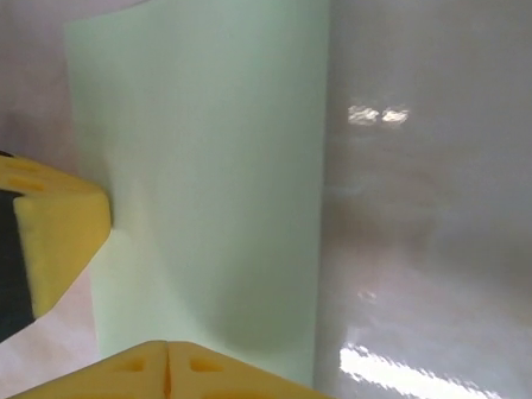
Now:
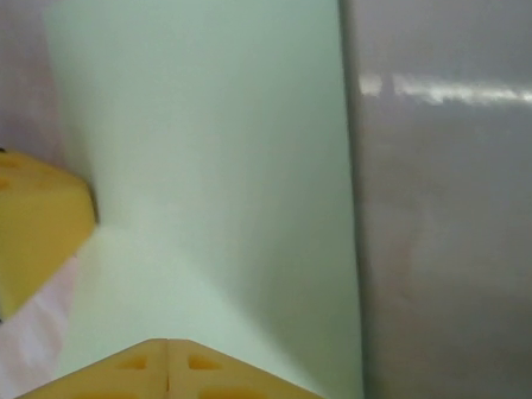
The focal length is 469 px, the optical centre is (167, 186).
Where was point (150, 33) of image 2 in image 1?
[195, 60]
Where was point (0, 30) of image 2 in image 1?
out of view
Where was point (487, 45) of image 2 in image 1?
[492, 100]
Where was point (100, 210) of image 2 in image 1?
[116, 215]
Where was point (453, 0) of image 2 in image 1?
[471, 67]
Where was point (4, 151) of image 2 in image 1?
[12, 156]
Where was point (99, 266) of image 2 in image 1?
[110, 269]
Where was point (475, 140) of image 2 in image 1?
[481, 163]
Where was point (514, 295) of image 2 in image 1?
[501, 267]
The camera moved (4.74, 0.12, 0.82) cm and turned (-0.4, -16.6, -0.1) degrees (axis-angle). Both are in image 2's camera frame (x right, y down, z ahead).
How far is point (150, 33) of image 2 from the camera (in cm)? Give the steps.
Match in image 1: (195, 60)
Lens distortion: small
With the camera's turn undone = (195, 60) rotated by (0.4, 16.6, 0.1) degrees = (338, 49)
Parallax in x = 338 - 150 = 188 px
Pixels from centre = 338 - 167 = 171 px
Depth = (focal length * move right - pixels from centre * move ahead) / parallax = (469 * 4.74 - 171 * 0.82) / 188 = (2223.06 - 140.22) / 188 = 2082.84 / 188 = 11.1 cm
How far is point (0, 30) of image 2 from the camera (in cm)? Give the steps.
Match in image 1: out of view, so can't triangulate
Depth: about 16.3 cm
